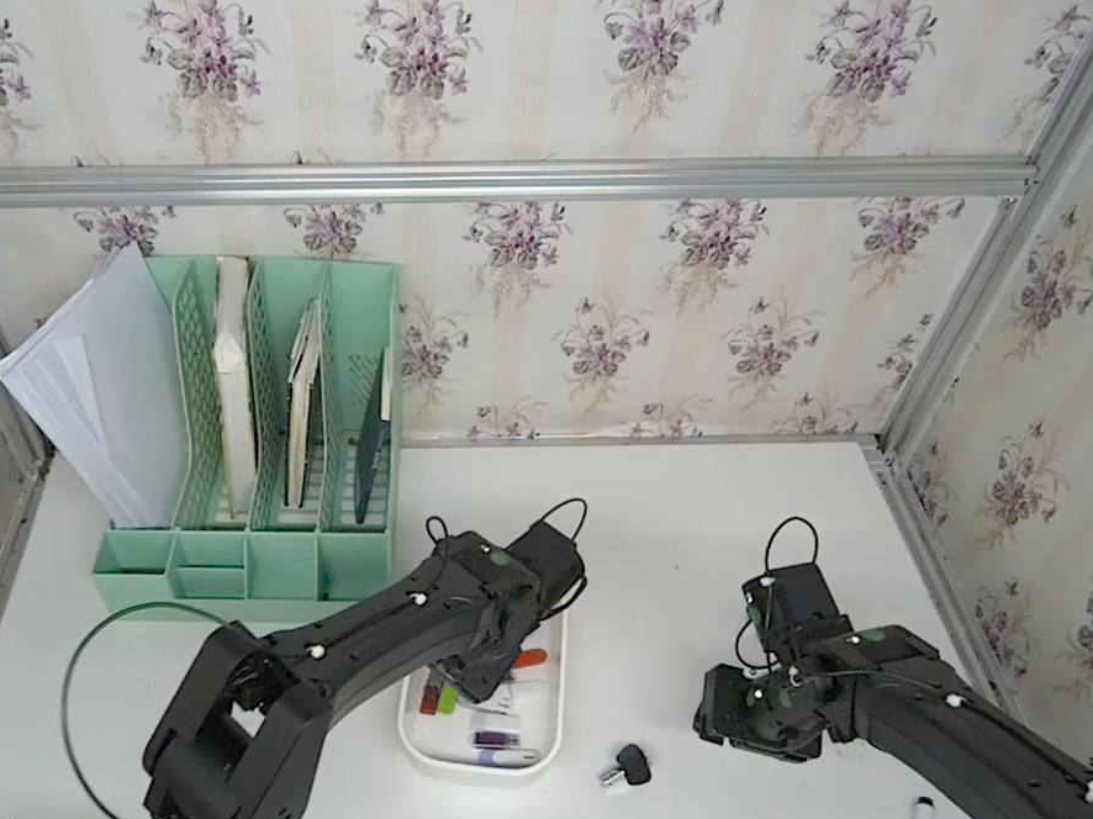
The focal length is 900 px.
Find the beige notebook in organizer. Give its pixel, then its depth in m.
(311, 338), 1.041 m
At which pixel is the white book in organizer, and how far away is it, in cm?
(231, 353), 94.5 cm
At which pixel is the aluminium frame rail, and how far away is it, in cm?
(813, 178), 98.0 cm
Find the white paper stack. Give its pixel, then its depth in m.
(103, 381), 0.965 m
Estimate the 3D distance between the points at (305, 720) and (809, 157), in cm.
84.5
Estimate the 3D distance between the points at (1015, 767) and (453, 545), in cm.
38.5
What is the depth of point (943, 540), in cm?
118.9
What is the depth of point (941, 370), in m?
1.17
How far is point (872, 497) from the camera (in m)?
1.20
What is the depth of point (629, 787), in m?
0.92
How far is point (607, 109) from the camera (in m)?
0.95
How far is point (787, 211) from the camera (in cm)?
103.7
